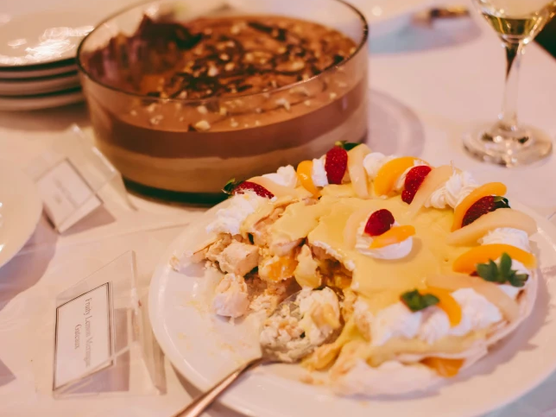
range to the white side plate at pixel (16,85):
82 centimetres
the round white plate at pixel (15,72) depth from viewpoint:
81 centimetres
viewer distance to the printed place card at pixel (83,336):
57 centimetres
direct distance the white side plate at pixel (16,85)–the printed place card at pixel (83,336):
33 centimetres
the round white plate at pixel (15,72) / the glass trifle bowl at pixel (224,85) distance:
20 centimetres
